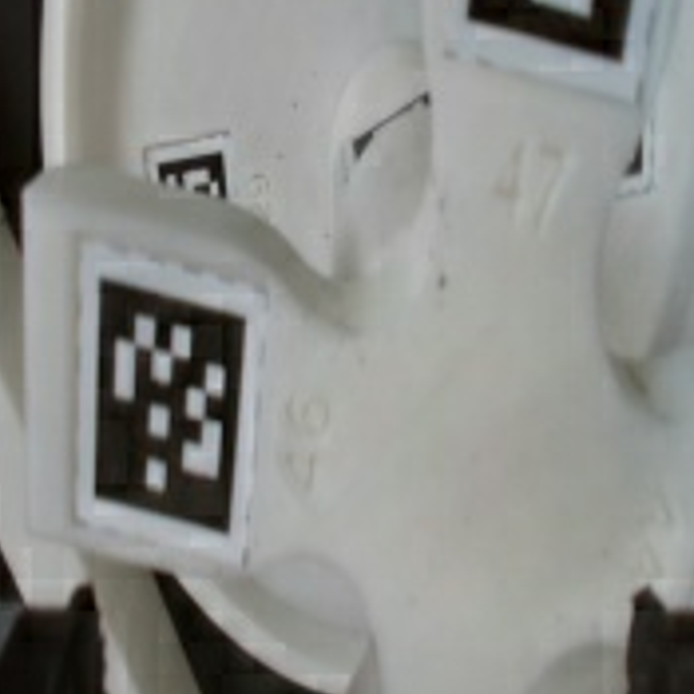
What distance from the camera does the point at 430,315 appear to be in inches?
3.34

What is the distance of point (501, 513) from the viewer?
9.1cm

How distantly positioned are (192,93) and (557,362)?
126 millimetres

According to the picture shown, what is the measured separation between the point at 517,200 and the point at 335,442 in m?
0.031

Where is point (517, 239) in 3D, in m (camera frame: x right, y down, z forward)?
(0.022, -0.008, 0.083)

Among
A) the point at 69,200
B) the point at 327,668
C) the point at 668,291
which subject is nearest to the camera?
the point at 69,200

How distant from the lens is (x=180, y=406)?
8.9cm

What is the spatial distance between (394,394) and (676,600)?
46mm

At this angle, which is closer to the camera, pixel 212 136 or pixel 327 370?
pixel 327 370

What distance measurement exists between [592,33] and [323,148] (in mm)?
114

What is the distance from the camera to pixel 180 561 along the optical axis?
95 mm

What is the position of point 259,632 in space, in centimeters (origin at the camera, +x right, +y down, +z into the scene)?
(-3.0, 5.6, 21.8)

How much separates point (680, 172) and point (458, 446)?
133 millimetres

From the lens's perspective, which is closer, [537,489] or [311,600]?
[537,489]

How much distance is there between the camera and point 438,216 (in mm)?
83

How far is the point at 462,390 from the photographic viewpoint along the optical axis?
0.087m

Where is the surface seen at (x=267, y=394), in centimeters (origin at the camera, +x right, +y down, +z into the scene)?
(-1.1, 0.4, 8.8)

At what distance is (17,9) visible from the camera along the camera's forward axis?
0.181m

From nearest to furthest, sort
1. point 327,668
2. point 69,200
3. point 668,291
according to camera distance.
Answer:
point 69,200 → point 668,291 → point 327,668

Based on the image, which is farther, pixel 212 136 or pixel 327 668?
pixel 327 668

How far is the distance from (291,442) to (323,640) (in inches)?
5.59

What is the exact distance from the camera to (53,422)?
0.293 ft

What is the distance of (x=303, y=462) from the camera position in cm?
9.0
